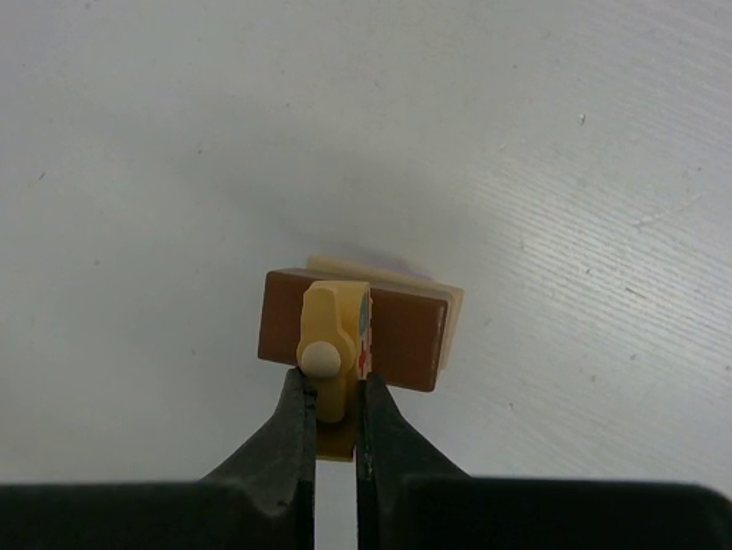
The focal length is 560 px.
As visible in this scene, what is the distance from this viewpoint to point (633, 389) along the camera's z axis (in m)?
0.26

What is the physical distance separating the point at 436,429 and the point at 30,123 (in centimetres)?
28.1

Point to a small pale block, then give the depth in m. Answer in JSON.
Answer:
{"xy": [335, 325], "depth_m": 0.152}

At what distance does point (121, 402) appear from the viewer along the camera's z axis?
0.31 m

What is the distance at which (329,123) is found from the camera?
280 millimetres

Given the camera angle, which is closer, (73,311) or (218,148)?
(218,148)

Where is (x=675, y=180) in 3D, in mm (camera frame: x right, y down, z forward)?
(137, -42, 252)

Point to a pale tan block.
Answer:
[456, 301]

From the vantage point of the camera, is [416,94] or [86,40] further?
[86,40]

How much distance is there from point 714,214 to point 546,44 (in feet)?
0.35

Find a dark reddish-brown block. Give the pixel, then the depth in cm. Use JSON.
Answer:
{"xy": [400, 332], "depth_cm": 17.4}

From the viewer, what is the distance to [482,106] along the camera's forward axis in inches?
10.47

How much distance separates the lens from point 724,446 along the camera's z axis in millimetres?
254

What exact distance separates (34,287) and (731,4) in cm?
37.5

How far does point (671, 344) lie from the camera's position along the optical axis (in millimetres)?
256

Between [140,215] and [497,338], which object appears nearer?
[497,338]

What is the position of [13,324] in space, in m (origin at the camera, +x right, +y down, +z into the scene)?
(-0.210, 0.029, 0.323)

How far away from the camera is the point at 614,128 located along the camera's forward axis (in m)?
0.26

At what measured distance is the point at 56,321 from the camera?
317 mm

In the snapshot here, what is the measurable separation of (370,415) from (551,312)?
7.03 inches
